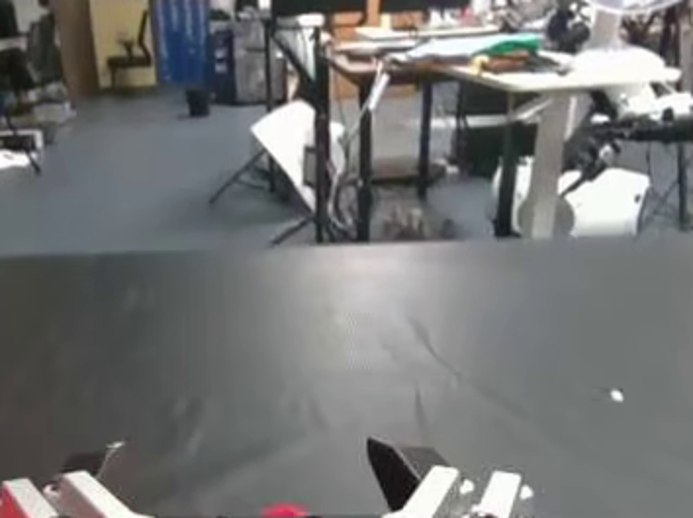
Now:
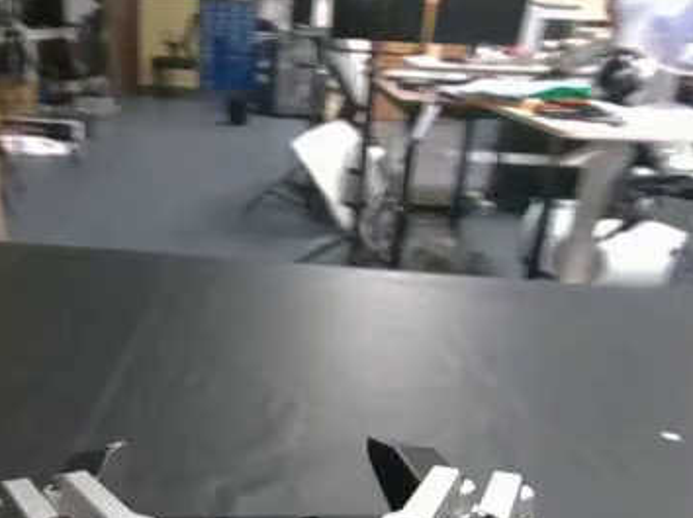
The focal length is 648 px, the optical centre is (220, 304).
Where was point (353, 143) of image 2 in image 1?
[311, 122]
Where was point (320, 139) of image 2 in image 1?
[278, 121]
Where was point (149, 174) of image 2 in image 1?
[113, 176]
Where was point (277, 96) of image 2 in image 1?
[236, 84]
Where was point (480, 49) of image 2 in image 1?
[432, 15]
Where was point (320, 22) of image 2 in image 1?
[263, 3]
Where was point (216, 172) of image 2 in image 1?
[180, 167]
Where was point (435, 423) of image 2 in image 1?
[356, 411]
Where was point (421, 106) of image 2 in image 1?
[374, 77]
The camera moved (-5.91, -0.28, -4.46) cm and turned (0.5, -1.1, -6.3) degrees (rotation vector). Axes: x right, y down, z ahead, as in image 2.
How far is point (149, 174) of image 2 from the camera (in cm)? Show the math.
Same point in image 1: (113, 176)
Lens distortion: small
Without the rotation = (113, 176) rotated by (-0.5, 1.1, 6.3) degrees = (140, 172)
Disparity in x = 140 - 149 = -9 px, too small to triangulate
Depth by eye ~ 409.1 cm
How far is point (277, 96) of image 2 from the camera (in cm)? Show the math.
Same point in image 1: (236, 84)
Lens distortion: small
Without the rotation = (236, 84) rotated by (-0.5, 1.1, 6.3) degrees = (272, 94)
Disparity in x = 272 - 277 = -5 px, too small to triangulate
Depth by eye ~ 606.5 cm
